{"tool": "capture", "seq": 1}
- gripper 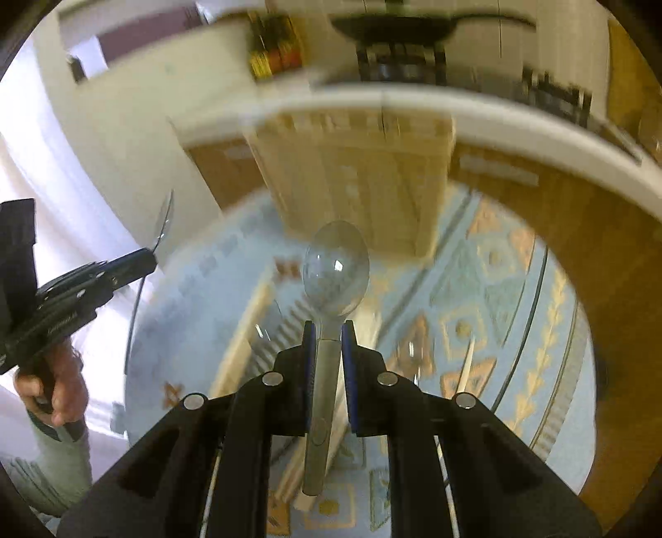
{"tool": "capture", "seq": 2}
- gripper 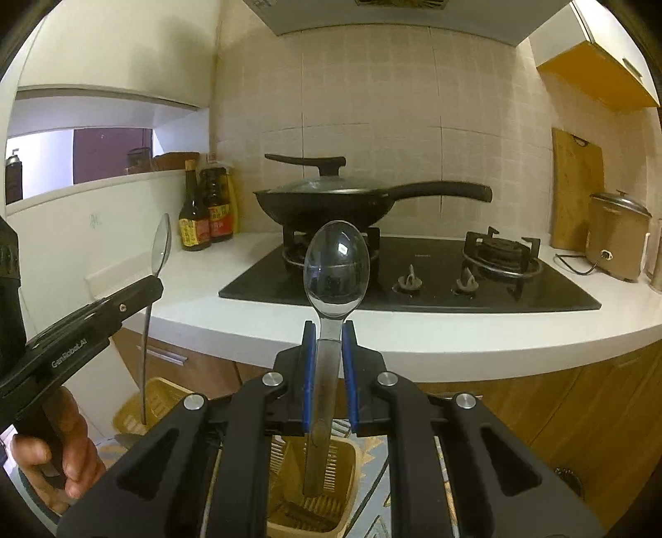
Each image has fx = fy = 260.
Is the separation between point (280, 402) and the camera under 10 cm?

Yes.

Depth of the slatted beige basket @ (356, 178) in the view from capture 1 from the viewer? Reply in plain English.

The distance from the camera to the slatted beige basket @ (356, 178) in the view from capture 1 is 20.0 cm.

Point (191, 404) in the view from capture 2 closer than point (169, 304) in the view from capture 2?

Yes.

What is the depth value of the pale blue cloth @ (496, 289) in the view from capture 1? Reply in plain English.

The pale blue cloth @ (496, 289) in the view from capture 1 appears at a camera distance of 22.9 cm.

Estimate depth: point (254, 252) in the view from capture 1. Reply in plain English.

Seen from the camera, point (254, 252) in the view from capture 1 lies at a depth of 32.0 cm.

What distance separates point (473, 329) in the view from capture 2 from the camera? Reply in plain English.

Looking through the camera, point (473, 329) in the view from capture 2 is about 29.1 cm away.

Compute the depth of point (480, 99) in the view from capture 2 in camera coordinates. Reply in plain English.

The distance between the lens and point (480, 99) in the view from capture 2 is 59.3 cm.

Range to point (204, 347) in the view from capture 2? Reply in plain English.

The z-distance from the camera to point (204, 347) in the view from capture 2 is 33.2 cm.

